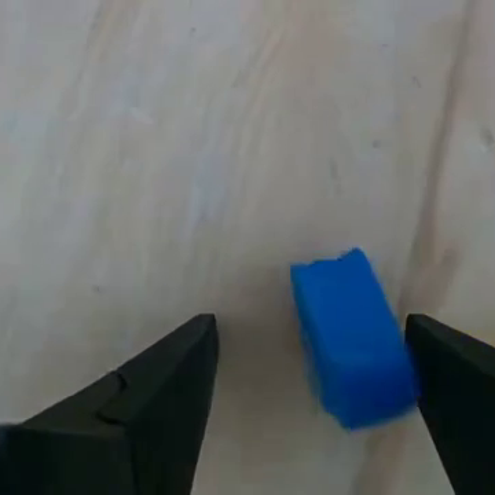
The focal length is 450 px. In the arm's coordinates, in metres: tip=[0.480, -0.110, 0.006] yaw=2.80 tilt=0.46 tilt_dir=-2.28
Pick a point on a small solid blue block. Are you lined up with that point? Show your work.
Small solid blue block: at (352, 343)
Spot straight below the gripper: (307, 329)
Gap right in the picture ≈ 0.005 m
Gap up in the picture ≈ -0.002 m
Picture right, in the arm's axes = (cos(yaw), sin(yaw)) = (cos(2.80), sin(2.80)) = (-0.942, 0.335)
Picture up, in the arm's axes = (-sin(yaw), cos(yaw)) = (-0.335, -0.942)
Move = gap right × picture right + gap up × picture up = 0.005 × (-0.942, 0.335) + (-0.002) × (-0.335, -0.942) = (-0.004, 0.004) m
New position = tip + move = (0.480, -0.110) + (-0.004, 0.004) = (0.476, -0.106) m
Length of the move = √((-0.004)² + 0.004²) = 0.006 m
Lined up (within 0.02 m)? 0.006 < 0.02, so yes
